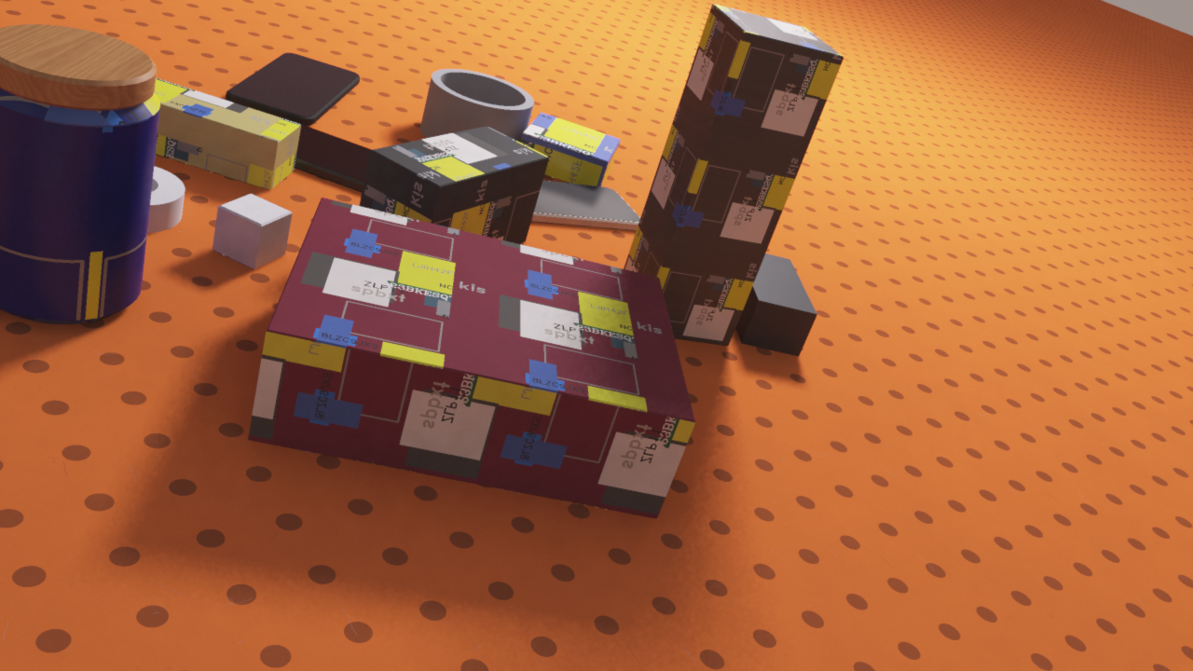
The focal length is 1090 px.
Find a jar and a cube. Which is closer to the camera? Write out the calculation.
Jar: pixel (74, 171), depth ≈ 51.4 cm
Cube: pixel (252, 231), depth ≈ 65.1 cm
Depths: 51.4 < 65.1
Answer: jar
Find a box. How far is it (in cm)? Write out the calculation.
Pixel: (730, 166)
Opposite edges: (660, 156), (787, 199)
Span in pixels = √((787 − 660)² + (199 − 156)²) = 134 px
True span ≈ 8.9 cm
Distance from the camera = focal length × true span ÷ span in pixels = 1090 × 8.9 ÷ 134 = 72.4 cm
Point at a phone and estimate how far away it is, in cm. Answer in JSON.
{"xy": [294, 88], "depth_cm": 93.0}
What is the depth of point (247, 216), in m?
0.65
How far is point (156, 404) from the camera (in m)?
0.53
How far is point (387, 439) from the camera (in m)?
0.53
